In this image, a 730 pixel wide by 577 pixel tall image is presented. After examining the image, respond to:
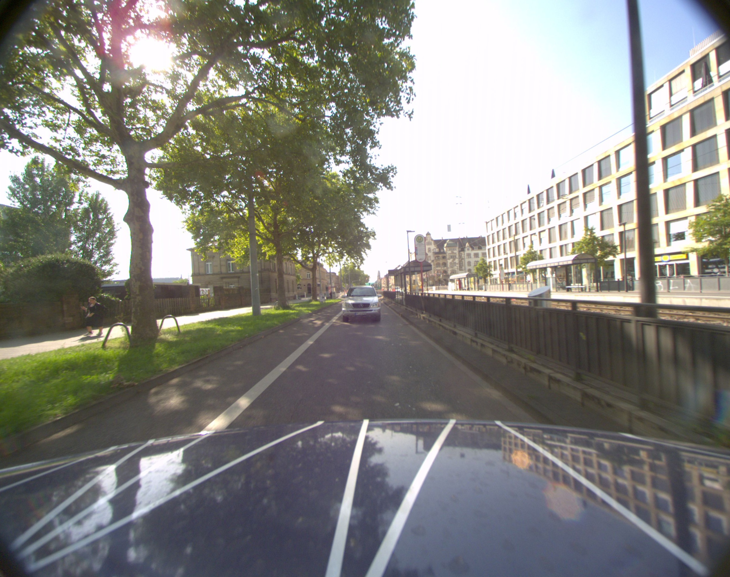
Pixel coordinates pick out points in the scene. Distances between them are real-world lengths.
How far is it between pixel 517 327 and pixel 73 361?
9467 mm

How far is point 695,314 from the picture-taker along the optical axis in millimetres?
9601

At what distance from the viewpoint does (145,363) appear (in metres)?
5.66

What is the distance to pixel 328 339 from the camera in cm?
875

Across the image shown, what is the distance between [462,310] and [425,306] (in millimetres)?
4206

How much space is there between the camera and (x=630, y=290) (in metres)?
17.0

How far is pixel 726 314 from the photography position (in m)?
9.38

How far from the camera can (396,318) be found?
14.1 m

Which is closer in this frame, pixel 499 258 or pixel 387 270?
pixel 387 270

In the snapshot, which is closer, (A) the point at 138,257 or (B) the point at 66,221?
(A) the point at 138,257

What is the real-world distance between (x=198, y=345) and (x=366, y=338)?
5.31 meters

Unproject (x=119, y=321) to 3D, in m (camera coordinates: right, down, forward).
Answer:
(-15.53, 1.90, 16.13)

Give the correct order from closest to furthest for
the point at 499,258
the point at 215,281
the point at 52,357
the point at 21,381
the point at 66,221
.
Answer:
the point at 21,381
the point at 52,357
the point at 66,221
the point at 215,281
the point at 499,258

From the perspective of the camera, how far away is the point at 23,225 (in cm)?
2237

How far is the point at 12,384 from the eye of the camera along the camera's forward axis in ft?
16.2

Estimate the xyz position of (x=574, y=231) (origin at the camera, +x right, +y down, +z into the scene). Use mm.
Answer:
(35370, -10186, 43498)

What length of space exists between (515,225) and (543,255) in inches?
721

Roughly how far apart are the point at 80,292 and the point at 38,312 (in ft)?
6.44

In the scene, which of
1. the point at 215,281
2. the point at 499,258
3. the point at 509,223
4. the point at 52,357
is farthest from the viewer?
the point at 499,258

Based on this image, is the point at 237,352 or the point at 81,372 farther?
the point at 237,352

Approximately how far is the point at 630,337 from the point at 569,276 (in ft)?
81.6

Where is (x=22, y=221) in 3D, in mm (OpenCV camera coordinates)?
(-30272, -6160, 22587)

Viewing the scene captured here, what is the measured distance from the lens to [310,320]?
14.2 m
